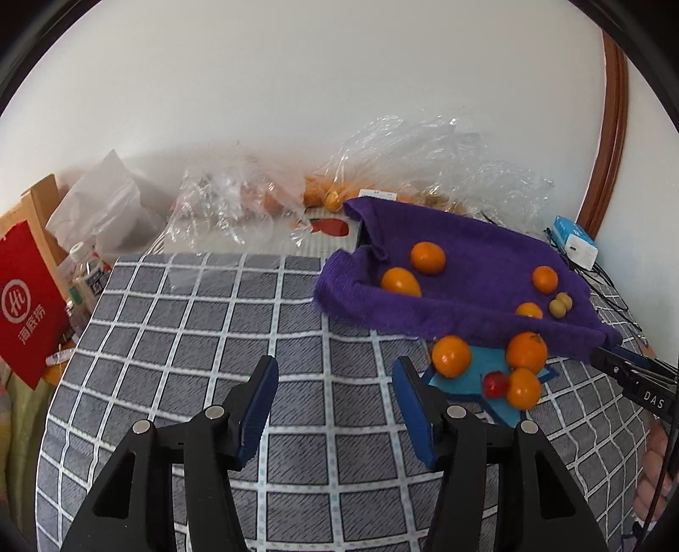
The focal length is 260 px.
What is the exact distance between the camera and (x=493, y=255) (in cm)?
33.4

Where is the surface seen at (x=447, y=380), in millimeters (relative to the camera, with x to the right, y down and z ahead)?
(88, 67, 184)

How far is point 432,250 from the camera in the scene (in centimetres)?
26.7

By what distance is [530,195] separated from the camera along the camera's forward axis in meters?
0.364

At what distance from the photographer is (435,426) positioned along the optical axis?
0.068 meters

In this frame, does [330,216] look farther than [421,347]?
Yes

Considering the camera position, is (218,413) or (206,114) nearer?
(218,413)

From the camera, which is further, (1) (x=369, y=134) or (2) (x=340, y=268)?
(1) (x=369, y=134)

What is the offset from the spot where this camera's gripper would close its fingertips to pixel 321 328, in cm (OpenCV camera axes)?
(-1.1, -0.8, 7.8)

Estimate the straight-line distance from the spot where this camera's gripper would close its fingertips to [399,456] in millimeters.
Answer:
79

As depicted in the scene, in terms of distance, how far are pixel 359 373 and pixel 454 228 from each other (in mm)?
269

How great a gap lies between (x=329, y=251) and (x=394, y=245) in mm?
81

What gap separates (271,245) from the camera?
27.7cm

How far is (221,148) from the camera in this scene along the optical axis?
39.5 centimetres

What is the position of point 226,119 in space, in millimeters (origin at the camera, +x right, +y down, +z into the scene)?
(-195, -315, 361)

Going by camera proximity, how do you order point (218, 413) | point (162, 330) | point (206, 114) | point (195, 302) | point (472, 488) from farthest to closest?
point (206, 114) → point (195, 302) → point (162, 330) → point (218, 413) → point (472, 488)

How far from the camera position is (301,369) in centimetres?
18.2

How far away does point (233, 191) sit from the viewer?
11.55 inches

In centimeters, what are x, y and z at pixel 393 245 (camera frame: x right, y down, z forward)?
(7.2, -6.1, 31.4)

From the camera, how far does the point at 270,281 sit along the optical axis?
24.9 centimetres

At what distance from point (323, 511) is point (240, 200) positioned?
0.319 meters

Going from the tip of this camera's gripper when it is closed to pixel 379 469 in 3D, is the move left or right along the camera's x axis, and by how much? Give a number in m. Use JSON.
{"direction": "right", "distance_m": 0.027}

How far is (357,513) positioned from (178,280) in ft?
0.833

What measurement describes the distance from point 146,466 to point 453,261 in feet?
1.113

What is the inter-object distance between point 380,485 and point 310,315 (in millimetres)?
144

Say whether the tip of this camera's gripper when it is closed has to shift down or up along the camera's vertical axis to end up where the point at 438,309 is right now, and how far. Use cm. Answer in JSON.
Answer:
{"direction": "up", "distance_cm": 2.3}

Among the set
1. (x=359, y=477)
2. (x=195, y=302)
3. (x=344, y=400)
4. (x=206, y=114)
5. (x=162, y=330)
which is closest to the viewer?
(x=359, y=477)
